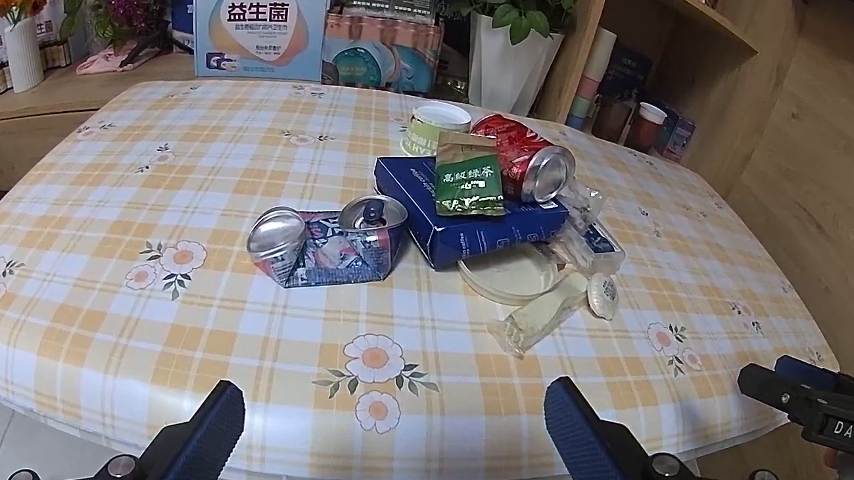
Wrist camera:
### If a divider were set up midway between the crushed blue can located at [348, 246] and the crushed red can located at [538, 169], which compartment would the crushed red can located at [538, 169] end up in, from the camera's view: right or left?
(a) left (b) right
b

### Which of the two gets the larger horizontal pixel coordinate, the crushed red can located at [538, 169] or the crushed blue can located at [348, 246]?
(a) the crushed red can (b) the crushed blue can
a

